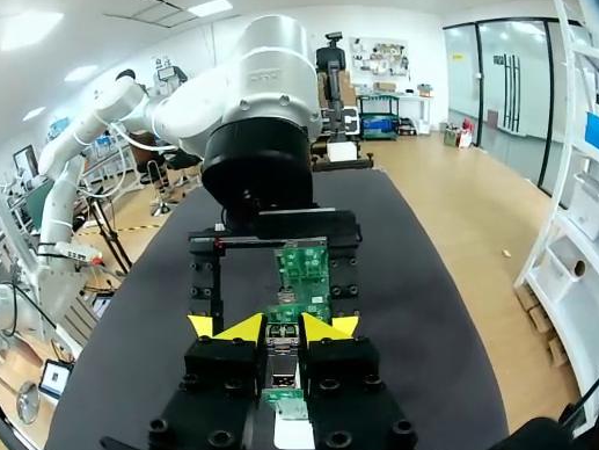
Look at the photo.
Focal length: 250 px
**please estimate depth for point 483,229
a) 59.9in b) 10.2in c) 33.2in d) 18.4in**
a

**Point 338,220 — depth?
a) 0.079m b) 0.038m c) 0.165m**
c

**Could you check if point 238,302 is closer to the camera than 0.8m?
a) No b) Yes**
b

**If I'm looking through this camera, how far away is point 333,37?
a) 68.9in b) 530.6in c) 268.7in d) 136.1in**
a

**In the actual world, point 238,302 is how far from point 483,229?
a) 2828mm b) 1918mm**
b

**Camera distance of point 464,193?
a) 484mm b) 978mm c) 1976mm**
c

